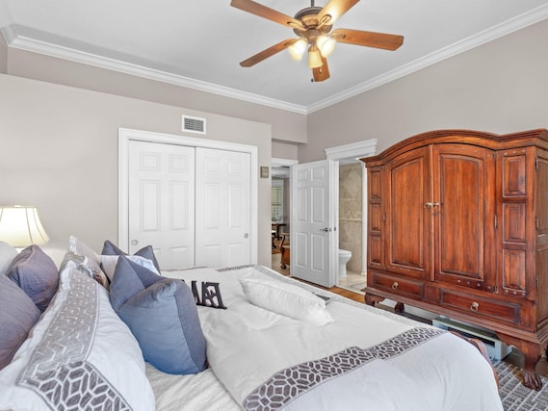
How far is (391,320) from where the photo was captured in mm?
1456

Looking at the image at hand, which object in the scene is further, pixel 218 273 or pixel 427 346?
pixel 218 273

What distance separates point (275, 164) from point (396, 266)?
274 cm

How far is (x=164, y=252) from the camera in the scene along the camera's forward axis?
3347 millimetres

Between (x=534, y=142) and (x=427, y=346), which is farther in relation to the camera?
(x=534, y=142)

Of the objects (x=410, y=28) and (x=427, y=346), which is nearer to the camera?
(x=427, y=346)

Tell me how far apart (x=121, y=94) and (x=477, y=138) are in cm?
362

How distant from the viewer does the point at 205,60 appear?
335 cm

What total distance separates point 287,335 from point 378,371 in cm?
36

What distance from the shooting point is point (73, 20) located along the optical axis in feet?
8.64

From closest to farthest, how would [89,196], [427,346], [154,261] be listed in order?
[427,346]
[154,261]
[89,196]

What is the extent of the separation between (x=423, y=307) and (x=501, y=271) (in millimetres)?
691

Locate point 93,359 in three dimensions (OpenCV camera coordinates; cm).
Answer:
(-39, 33, 63)

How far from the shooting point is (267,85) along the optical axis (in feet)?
13.2

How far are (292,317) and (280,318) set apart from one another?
0.05 meters

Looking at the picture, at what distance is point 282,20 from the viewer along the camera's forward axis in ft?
6.37

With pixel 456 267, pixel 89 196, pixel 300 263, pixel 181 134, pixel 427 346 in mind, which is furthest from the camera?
pixel 300 263

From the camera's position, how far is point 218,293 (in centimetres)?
164

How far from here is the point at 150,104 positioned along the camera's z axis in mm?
3237

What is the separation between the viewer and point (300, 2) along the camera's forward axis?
2.38 m

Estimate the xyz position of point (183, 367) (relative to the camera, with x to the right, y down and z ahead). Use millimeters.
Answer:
(-319, 570, 1045)

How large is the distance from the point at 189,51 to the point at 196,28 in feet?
1.48

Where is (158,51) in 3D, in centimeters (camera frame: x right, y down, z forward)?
(-123, -164, 316)
